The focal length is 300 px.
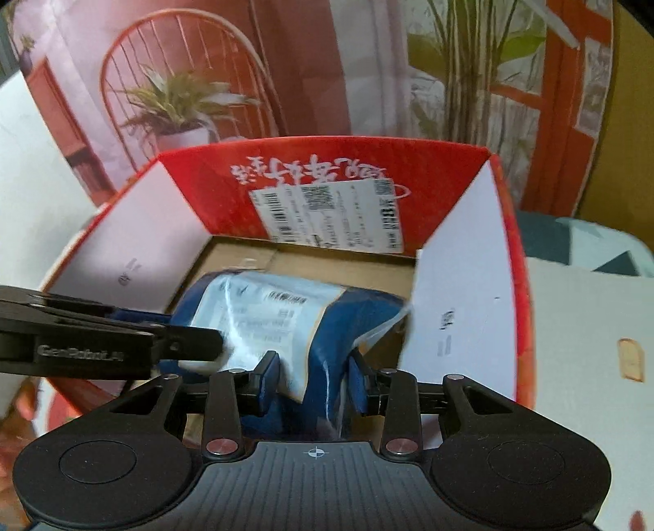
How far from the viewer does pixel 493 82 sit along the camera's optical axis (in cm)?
27.8

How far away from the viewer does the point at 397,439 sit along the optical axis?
60 millimetres

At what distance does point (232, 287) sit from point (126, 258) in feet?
0.478

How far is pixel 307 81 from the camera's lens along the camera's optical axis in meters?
0.377

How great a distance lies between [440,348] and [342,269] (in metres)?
0.144

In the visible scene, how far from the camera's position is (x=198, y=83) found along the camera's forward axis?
405mm

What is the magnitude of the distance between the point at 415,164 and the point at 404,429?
0.186 m

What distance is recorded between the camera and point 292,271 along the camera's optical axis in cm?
29.5

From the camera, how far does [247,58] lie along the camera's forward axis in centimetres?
35.6

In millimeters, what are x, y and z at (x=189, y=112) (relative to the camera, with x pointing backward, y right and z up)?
(-459, -224, 312)

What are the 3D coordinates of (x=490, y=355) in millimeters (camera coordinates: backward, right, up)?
(-110, 74, -29)

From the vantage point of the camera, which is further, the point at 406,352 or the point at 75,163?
the point at 75,163

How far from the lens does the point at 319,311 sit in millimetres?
148

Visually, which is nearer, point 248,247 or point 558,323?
point 558,323

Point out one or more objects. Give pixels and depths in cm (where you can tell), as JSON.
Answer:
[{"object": "white patterned worktop", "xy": [581, 327]}, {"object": "open red cardboard box", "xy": [507, 229], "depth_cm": 12.8}, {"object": "backdrop", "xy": [196, 82], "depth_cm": 40.3}]

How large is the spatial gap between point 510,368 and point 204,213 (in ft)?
1.016

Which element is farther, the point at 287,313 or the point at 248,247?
the point at 248,247

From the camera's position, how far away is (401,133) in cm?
40.4
